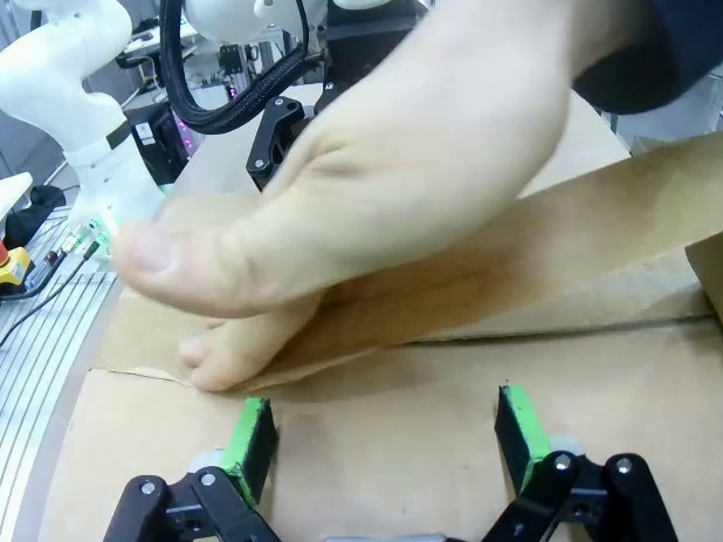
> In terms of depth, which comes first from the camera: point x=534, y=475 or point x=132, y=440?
Point x=534, y=475.
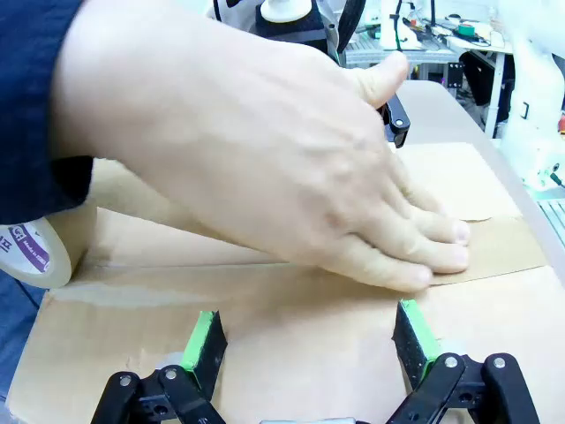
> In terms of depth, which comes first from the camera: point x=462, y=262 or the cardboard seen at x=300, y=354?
The cardboard seen at x=300, y=354.
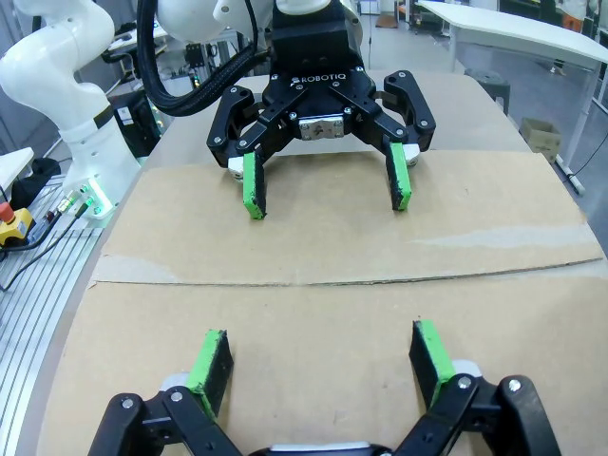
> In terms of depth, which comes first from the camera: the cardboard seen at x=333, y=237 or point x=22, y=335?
The cardboard seen at x=333, y=237.
